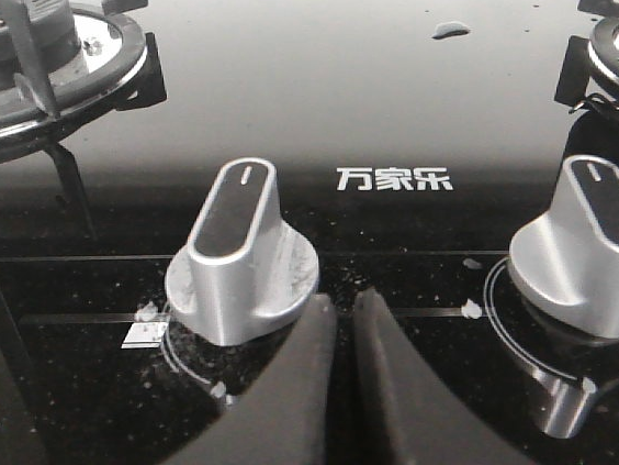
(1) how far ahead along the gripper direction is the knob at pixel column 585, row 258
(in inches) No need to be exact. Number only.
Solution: 1
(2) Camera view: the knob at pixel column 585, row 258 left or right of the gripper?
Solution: right
